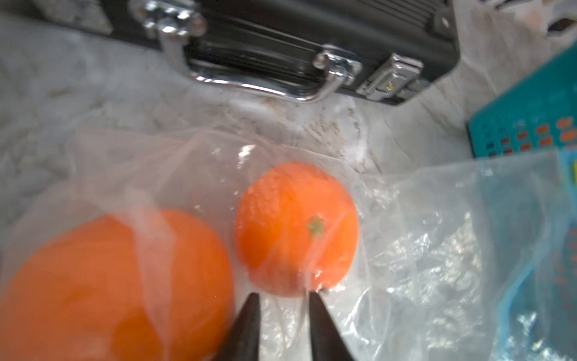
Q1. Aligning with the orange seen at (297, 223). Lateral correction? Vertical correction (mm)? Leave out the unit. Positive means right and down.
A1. 6, -26

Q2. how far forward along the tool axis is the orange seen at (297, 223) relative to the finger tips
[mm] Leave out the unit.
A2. 22

